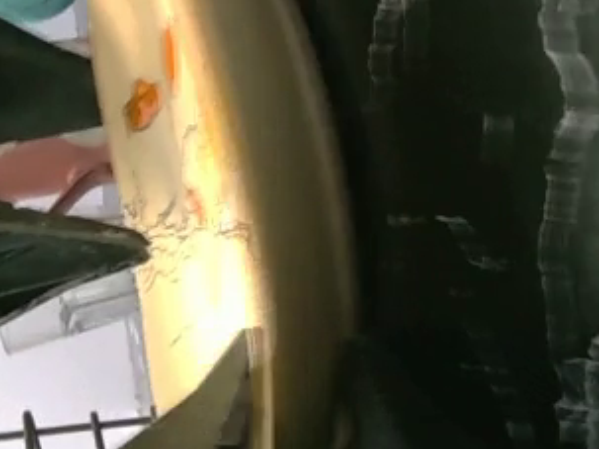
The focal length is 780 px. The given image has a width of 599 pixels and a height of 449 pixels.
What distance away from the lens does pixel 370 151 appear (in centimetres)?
13.5

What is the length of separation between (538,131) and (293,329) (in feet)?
0.154

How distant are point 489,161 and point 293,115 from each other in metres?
0.035

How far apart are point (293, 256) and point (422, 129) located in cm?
2.7

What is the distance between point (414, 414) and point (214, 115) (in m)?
0.049

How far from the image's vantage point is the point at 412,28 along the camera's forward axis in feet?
0.372

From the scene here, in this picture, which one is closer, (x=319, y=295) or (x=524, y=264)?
(x=524, y=264)

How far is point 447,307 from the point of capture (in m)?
0.119

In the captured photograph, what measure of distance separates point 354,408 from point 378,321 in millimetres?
36

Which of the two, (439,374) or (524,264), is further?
(439,374)

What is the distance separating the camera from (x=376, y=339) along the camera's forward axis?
14.8cm

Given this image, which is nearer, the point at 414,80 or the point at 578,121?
the point at 578,121

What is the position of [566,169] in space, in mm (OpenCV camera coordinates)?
(30, -6, 86)

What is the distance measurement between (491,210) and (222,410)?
0.144 feet

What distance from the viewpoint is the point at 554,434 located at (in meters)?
0.097

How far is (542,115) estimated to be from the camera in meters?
0.088

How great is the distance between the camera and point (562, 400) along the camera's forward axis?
9.4 centimetres

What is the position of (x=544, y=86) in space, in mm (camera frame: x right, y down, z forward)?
(28, -16, 87)

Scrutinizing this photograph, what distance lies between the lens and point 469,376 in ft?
0.379

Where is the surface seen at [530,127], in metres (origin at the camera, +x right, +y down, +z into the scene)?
(0.027, -0.011, 0.091)

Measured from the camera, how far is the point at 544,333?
95mm
